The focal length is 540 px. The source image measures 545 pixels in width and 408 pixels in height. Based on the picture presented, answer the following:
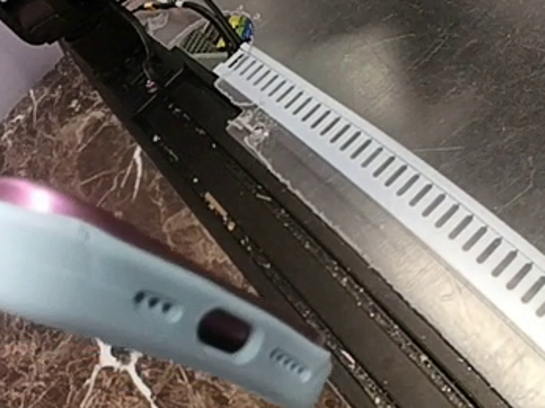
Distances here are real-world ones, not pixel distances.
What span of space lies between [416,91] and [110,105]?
0.30 meters

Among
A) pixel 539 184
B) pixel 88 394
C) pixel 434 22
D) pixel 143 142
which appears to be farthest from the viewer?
pixel 143 142

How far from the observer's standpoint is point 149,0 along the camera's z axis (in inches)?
22.12

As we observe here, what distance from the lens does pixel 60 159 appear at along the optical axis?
50.3 centimetres

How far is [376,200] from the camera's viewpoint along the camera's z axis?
32.0 centimetres

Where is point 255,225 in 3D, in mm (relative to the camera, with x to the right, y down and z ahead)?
(-11, 14, 353)

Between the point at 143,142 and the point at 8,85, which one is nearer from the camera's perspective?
the point at 143,142

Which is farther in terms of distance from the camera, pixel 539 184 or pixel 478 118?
pixel 478 118

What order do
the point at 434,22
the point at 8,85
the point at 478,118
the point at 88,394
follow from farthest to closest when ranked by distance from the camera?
the point at 8,85, the point at 434,22, the point at 88,394, the point at 478,118

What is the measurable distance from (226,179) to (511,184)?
195 millimetres

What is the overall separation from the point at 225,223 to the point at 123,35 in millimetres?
234

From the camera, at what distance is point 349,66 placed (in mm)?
386

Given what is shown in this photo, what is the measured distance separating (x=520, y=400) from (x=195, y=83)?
14.06 inches

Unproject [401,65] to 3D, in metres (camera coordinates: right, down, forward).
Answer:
(0.091, -0.098, 0.364)

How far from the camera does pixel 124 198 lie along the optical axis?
42.6cm

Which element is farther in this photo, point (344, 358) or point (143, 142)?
point (143, 142)

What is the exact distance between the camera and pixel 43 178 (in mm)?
502

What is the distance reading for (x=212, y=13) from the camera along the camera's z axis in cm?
49.3

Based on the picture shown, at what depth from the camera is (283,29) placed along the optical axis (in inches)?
17.48

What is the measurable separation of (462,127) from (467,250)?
82mm

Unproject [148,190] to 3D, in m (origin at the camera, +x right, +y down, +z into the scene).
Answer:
(-0.098, -0.011, 0.418)

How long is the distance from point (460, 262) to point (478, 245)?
1.4 cm

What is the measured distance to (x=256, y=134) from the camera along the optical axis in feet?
1.28
